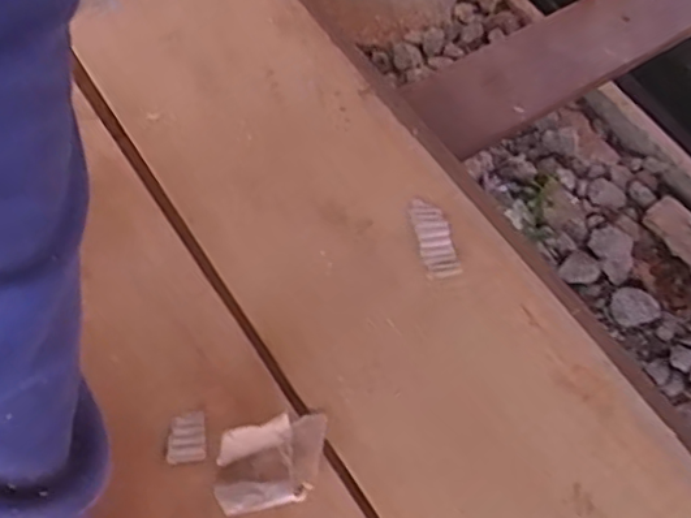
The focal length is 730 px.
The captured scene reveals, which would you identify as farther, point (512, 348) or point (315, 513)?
point (512, 348)

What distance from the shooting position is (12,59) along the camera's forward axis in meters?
0.235

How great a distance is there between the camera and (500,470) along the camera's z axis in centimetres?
46.1

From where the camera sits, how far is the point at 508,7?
5.853 feet

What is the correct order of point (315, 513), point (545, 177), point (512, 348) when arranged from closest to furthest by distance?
point (315, 513)
point (512, 348)
point (545, 177)

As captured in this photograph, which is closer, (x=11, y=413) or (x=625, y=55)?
(x=11, y=413)

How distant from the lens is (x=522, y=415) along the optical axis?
479mm

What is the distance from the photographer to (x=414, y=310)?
1.686 ft

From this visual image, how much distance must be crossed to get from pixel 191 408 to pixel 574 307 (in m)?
0.275

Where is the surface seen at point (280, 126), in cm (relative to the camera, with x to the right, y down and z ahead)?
(-5.2, -10.6, 58.2)

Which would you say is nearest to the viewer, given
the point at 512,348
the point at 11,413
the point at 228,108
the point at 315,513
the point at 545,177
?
the point at 11,413

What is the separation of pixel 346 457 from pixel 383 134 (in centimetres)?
25.2

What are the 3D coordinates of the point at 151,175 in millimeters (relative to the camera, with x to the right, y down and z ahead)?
(-147, -64, 552)

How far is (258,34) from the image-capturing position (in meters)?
0.628

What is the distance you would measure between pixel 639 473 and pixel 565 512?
5.7 cm

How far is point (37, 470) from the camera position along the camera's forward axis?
28.5 centimetres

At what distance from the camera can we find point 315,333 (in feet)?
1.628

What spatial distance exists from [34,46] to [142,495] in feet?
0.969

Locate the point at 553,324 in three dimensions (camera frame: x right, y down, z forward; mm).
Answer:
(146, 46, 508)

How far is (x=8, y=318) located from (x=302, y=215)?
0.300 m

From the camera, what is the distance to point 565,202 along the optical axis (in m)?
1.644

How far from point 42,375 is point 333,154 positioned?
12.84 inches

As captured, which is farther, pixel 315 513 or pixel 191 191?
pixel 191 191
